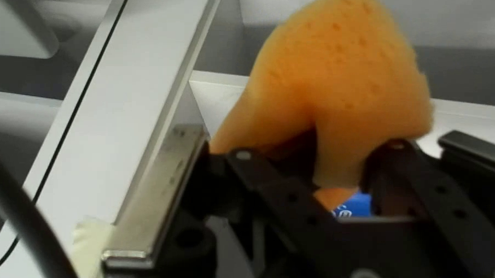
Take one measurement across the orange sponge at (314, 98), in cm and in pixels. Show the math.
Physical span ≈ 5.3 cm
Endpoints: (265, 40), (367, 160)
Span in the image = √((367 − 265)² + (160 − 40)²) = 157 px
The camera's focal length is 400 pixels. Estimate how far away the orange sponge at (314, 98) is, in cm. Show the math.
Depth = focal length × physical span / span in the image = 400 × 5.3 / 157 = 13.5 cm
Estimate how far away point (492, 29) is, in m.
0.31
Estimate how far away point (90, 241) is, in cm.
19.0
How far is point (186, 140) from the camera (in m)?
0.13
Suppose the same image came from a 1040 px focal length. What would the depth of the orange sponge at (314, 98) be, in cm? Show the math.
Depth = focal length × physical span / span in the image = 1040 × 5.3 / 157 = 35.1 cm
